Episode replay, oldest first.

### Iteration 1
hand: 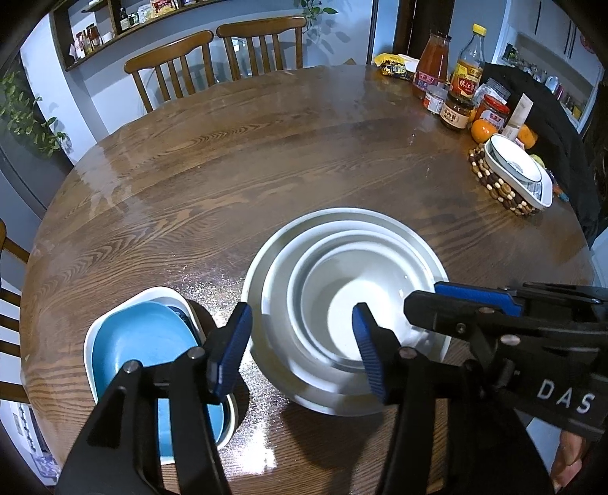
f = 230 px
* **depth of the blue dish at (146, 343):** 15.9 cm
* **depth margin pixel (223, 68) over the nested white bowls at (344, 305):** 75.3 cm
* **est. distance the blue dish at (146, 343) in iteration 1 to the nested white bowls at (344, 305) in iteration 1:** 17.5 cm

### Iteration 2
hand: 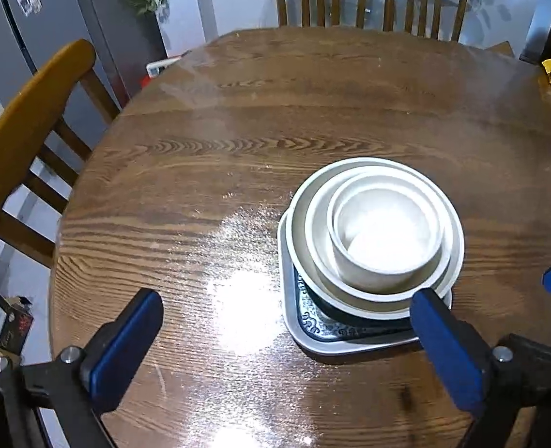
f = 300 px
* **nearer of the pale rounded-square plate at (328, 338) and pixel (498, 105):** the pale rounded-square plate at (328, 338)
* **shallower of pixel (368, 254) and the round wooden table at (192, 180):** pixel (368, 254)
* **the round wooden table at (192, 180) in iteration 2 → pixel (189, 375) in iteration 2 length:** 21.9 cm
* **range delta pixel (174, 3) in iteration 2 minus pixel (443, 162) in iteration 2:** 69.6 cm
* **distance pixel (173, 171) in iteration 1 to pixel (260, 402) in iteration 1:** 31.1 cm
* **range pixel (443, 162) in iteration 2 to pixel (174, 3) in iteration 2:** 134.7 cm
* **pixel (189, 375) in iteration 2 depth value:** 22.9 cm
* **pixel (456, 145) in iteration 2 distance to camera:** 34.9 cm
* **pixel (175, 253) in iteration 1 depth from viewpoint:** 22.1 cm
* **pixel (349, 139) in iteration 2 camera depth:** 36.4 cm
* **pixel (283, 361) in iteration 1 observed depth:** 12.2 cm
